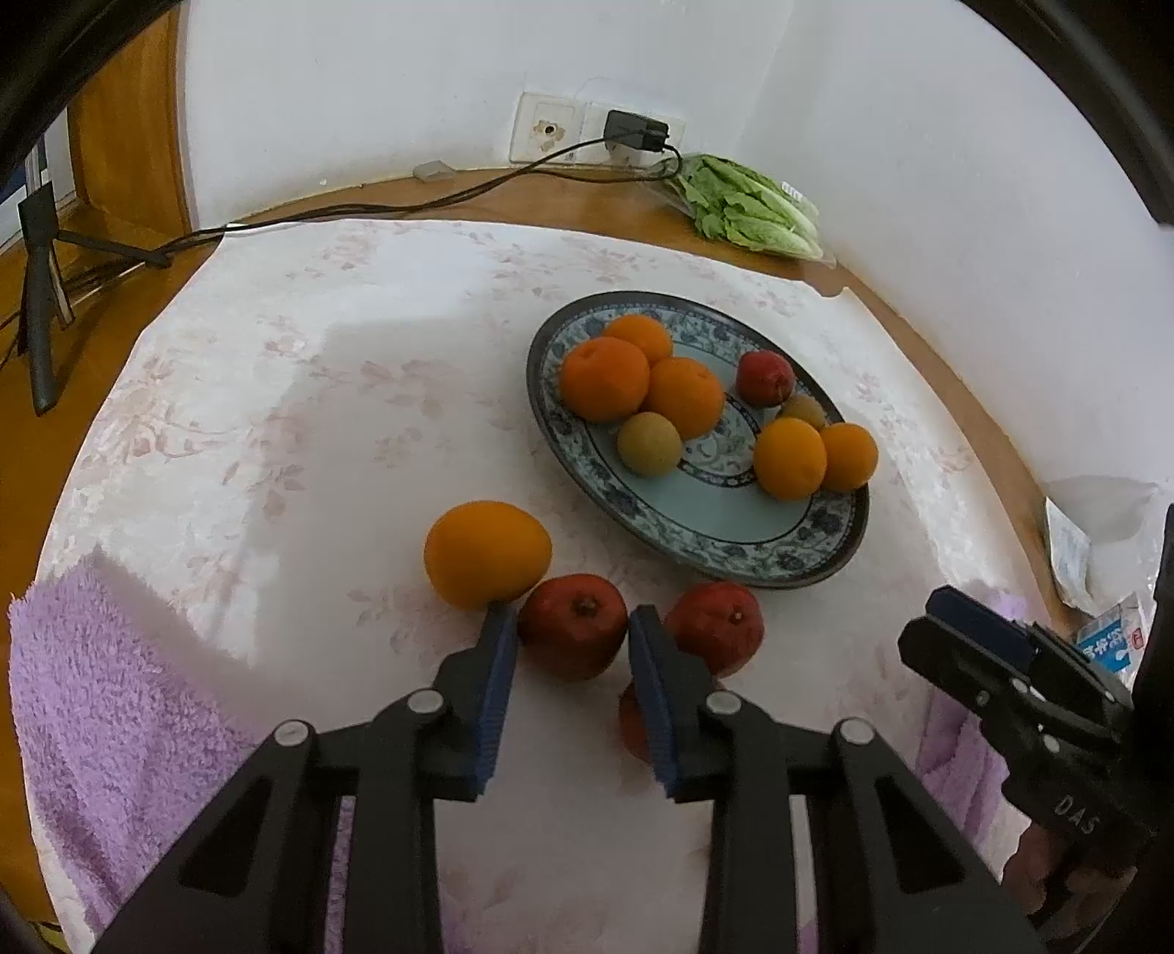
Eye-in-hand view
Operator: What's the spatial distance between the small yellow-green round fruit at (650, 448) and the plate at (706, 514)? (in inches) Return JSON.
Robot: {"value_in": 1.4}
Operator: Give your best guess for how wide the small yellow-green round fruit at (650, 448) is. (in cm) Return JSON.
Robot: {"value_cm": 2.4}
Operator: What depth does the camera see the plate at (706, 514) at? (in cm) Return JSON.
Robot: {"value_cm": 17.4}
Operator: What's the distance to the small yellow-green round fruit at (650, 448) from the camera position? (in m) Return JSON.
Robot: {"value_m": 0.164}
